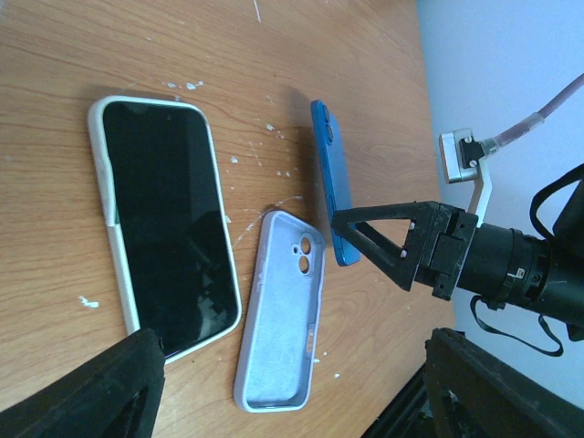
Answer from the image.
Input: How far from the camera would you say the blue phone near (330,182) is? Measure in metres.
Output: About 0.305 m.
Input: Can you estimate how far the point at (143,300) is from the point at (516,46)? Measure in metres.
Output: About 0.755 m.
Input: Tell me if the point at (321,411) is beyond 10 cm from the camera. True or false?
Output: True.
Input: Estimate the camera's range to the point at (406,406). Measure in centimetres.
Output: About 46.1 cm.
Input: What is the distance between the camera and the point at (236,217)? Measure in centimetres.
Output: About 26.9 cm.
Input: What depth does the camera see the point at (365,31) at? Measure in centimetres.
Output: About 49.2 cm.
